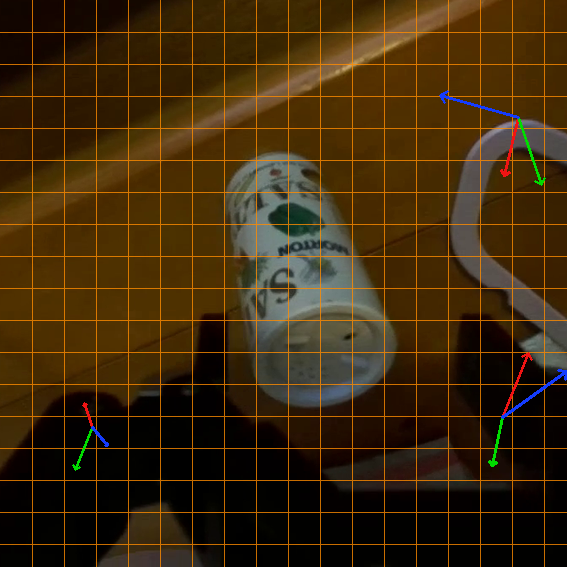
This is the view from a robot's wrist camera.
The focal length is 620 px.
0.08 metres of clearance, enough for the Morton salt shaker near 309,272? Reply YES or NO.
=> YES
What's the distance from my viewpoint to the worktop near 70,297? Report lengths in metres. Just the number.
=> 0.265
